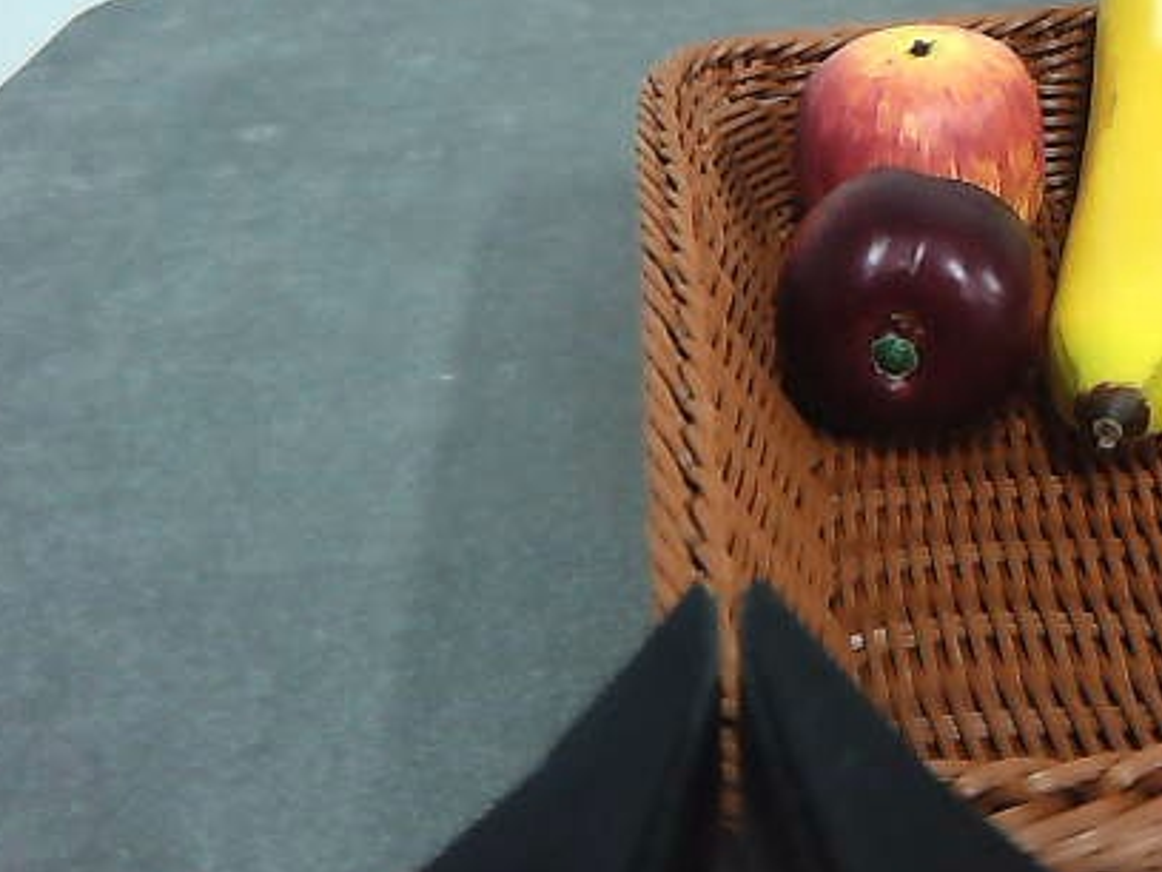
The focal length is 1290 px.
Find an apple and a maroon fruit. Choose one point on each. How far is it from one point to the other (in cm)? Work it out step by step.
Apple: at (927, 98), depth ≈ 33.2 cm
Maroon fruit: at (915, 289), depth ≈ 29.0 cm
Offset in the image plane ≈ 5.1 cm
Depth offset = 33.2 - 29.0 = 4.2 cm
Distance = √(offset in the image plane² + depth offset²) = √(5.1² + 4.2²) = 6.6 cm
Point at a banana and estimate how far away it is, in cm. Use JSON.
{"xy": [1137, 309], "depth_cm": 29.1}
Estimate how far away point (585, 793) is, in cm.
8.4
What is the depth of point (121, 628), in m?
0.291
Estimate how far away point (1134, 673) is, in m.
0.256
